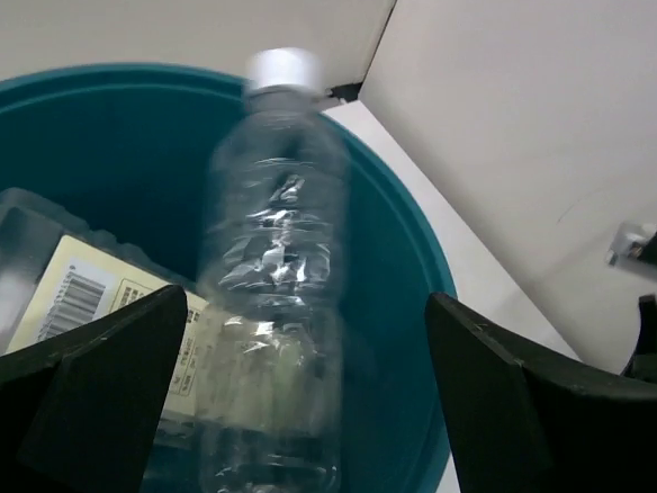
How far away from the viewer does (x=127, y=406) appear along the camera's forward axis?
0.107 metres

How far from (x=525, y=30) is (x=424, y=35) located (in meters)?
0.143

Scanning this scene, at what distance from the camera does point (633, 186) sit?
1.425 ft

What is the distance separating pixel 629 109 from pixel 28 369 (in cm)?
49.9

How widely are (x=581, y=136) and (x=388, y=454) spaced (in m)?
0.409

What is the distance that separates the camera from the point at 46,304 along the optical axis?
0.155 m

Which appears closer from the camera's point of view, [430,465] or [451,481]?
[430,465]

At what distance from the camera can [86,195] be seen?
243 mm

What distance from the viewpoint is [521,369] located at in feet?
0.267

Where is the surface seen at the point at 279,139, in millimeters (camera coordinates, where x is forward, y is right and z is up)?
(200, -22, 49)

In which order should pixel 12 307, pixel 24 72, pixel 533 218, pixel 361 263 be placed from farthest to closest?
1. pixel 533 218
2. pixel 24 72
3. pixel 361 263
4. pixel 12 307

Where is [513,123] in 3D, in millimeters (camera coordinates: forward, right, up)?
(515, 215, 143)

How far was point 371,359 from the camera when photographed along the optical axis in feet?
0.771

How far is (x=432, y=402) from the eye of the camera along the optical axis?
0.179 metres

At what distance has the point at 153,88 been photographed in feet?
0.727

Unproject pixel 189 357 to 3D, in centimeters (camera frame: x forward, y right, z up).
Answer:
(19.1, -6.1, -4.8)

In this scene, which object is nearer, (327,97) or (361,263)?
(361,263)

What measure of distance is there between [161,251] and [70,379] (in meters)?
0.240

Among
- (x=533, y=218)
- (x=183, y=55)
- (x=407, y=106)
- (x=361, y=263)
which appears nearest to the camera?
(x=361, y=263)

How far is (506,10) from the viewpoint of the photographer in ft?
1.553

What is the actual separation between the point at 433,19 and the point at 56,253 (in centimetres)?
53.7

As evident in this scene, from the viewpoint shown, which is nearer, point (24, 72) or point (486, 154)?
point (24, 72)
